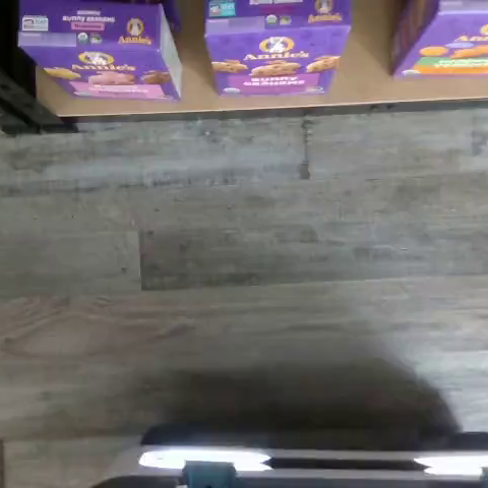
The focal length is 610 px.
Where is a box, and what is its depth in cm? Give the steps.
Position in the image: (281, 46)
Opposite edges: (207, 47), (344, 47)
Apparent size = 344 - 207 = 137 px
True size ≈ 13.9 cm
Depth = focal length · true size / apparent size = 610 · 13.9 / 137 = 61.9 cm
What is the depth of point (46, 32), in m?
0.59
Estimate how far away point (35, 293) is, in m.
0.86
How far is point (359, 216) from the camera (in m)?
0.84
